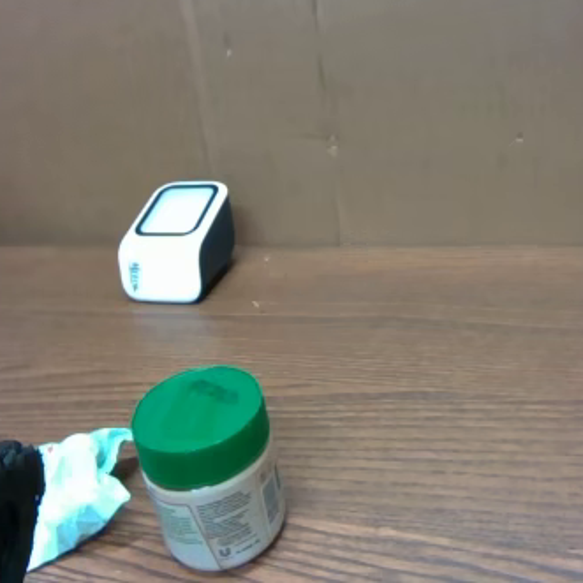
Prompt: Do we move right or left to line up with the green-lidded jar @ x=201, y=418?
Response: left

Prompt: How much more forward travel do the fingers need to be level with the green-lidded jar, in centimetres?
Response: 14.7

